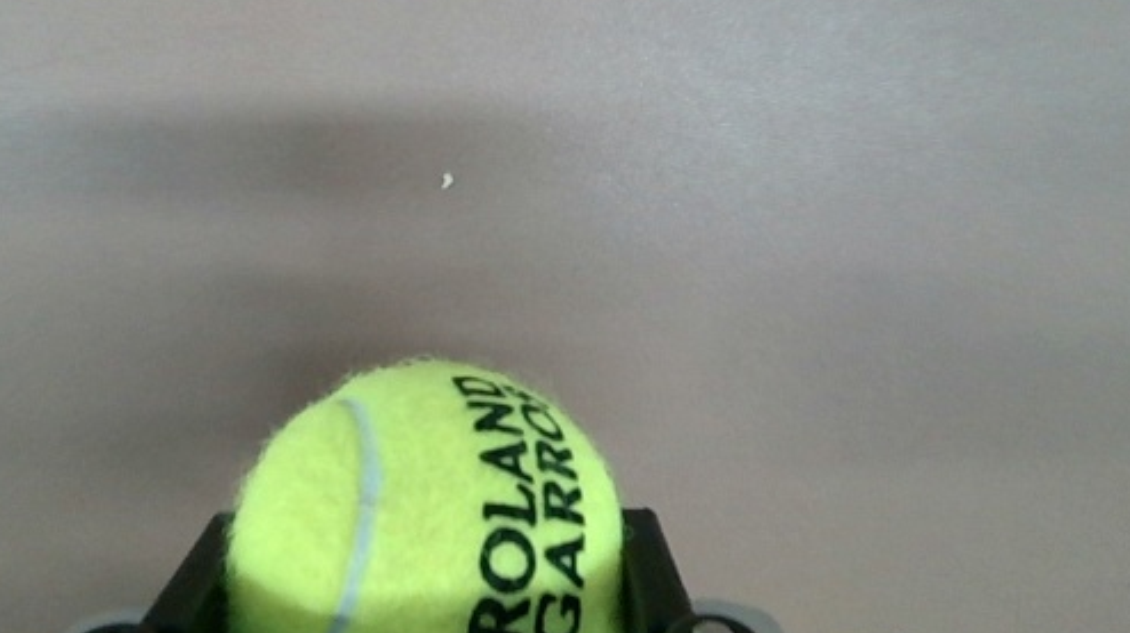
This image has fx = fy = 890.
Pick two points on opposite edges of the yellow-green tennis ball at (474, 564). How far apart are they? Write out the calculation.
Actual span ≈ 5.8 cm
Opposite edges: (227, 564), (618, 564)
Span in the image = 618 - 227 = 391 px
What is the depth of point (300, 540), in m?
0.12
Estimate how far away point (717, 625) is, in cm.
11.3
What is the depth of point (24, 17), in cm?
29.8
